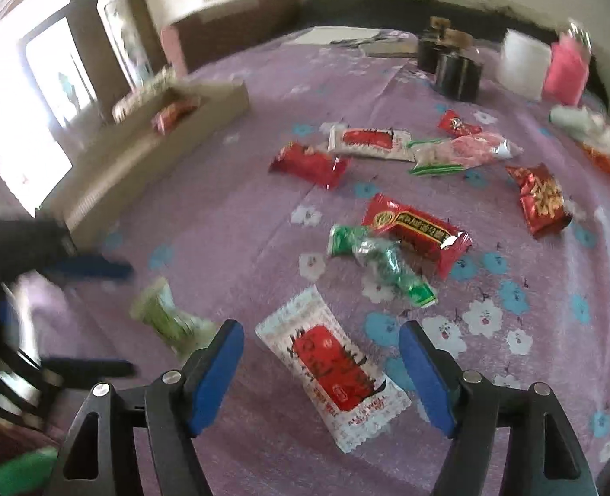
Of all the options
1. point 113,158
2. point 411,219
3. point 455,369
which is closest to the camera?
point 455,369

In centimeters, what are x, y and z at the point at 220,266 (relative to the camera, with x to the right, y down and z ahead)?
(-5.4, 1.1, 16.5)

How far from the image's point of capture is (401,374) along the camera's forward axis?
11.2cm

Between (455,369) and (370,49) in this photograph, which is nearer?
(455,369)

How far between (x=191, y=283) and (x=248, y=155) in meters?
0.129

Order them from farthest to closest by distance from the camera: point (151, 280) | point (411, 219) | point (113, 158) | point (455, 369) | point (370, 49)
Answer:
1. point (370, 49)
2. point (113, 158)
3. point (151, 280)
4. point (411, 219)
5. point (455, 369)

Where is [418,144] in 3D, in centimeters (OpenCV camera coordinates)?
(9.0, -8.4, 18.9)

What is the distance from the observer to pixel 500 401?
54 mm

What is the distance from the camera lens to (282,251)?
0.539ft

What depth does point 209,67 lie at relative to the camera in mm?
444

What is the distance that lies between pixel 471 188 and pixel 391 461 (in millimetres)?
189

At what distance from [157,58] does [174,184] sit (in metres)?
3.479

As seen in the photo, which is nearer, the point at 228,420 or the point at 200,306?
the point at 228,420

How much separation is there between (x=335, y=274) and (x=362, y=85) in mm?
264

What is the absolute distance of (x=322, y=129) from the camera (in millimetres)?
237

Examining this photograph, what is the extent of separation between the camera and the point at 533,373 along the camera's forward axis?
9.3cm

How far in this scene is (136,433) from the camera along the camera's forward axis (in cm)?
10.5

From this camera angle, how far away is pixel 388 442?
0.094 meters

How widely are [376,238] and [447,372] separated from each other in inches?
3.30

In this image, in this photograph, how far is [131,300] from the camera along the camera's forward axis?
0.159 meters

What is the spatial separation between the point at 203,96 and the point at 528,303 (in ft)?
1.377

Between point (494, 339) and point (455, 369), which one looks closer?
point (455, 369)

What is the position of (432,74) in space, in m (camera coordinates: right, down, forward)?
(0.185, -0.262, 0.301)
